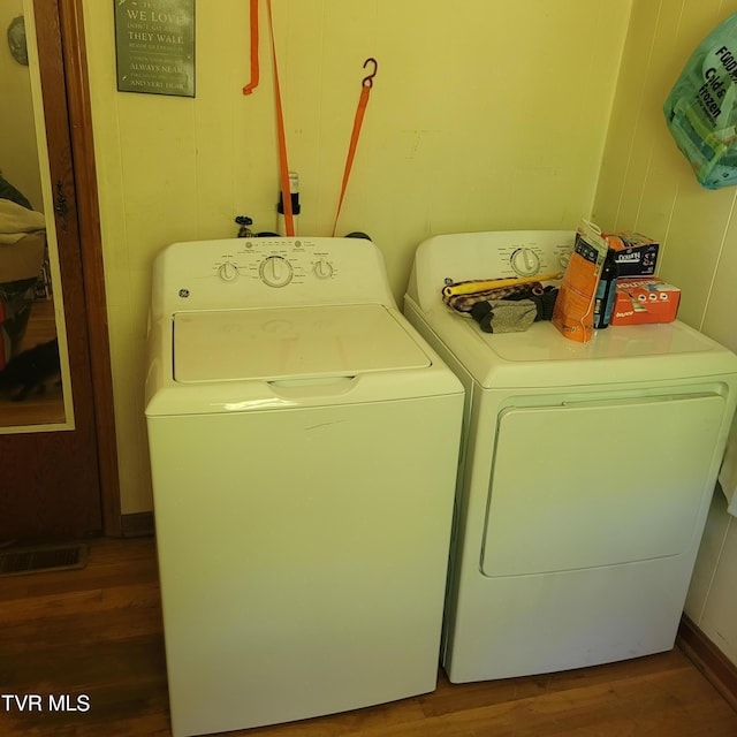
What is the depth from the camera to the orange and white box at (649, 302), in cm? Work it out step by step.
Edges: (613, 303), (680, 300)
True span across the view ≈ 16.8 cm
Span in pixels = sqrt((680 - 613)^2 + (303 - 300)^2) = 67 px
Focal length ≈ 710 px
Depth = focal length * true span / span in pixels = 710 * 16.8 / 67 = 178.0 cm
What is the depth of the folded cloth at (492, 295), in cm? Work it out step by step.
Edges: (446, 305), (544, 289)
True span across the view ≈ 25.4 cm
Span in pixels = sqrt((544 - 446)^2 + (305 - 289)^2) = 99 px
Depth = focal length * true span / span in pixels = 710 * 25.4 / 99 = 182.2 cm
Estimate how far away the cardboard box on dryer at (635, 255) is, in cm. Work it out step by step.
Edges: (605, 257), (658, 257)
True span across the view ≈ 13.3 cm
Span in pixels = 658 - 605 = 53 px
Depth = focal length * true span / span in pixels = 710 * 13.3 / 53 = 178.2 cm
